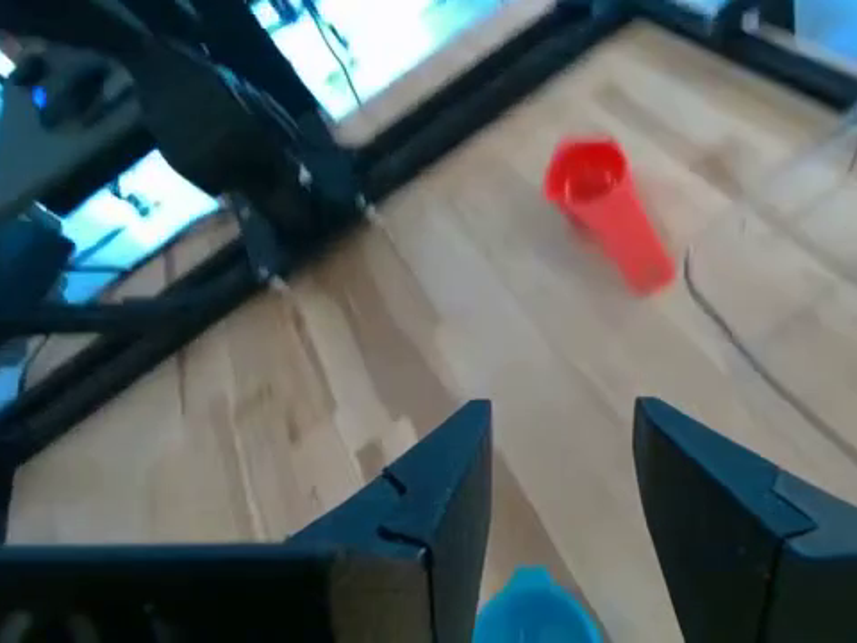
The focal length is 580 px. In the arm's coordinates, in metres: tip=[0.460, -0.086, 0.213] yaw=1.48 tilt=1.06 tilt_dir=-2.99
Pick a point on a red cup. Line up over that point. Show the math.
Red cup: pixel (588, 186)
Spot straight below the gripper: (717, 624)
Error right in the image ≈ -0.031 m
Error up in the image ≈ 0.297 m
Image right, in the arm's axes = (cos(yaw), sin(yaw)) = (cos(1.48), sin(1.48)) = (0.091, 0.996)
Image up, in the arm's axes = (-sin(yaw), cos(yaw)) = (-0.996, 0.091)
Move = error right × image right + error up × image up = -0.031 × (0.091, 0.996) + 0.297 × (-0.996, 0.091) = (-0.299, -0.004) m
Target = tip + move = (0.460, -0.086) + (-0.299, -0.004) = (0.161, -0.090) m
Distance to move = √((-0.299)² + (-0.004)²) = 0.299 m
Lined up before moving (within 0.02 m)? 0.299 ≥ 0.02, so no
